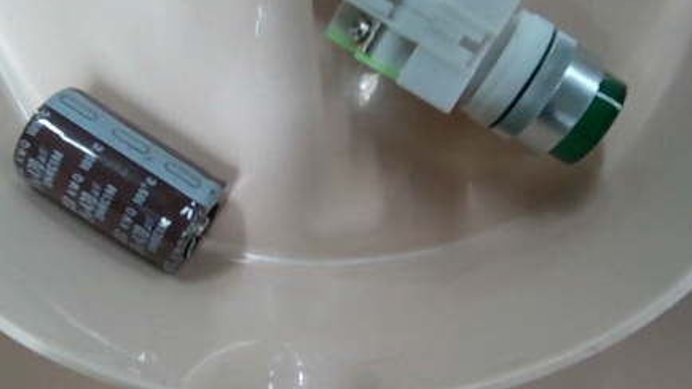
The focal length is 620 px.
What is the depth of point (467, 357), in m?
0.168
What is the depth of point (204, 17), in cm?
19.5
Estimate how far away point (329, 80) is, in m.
0.199
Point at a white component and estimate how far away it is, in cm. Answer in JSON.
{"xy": [458, 32], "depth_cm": 17.7}
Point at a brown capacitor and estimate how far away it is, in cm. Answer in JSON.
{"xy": [120, 179], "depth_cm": 18.9}
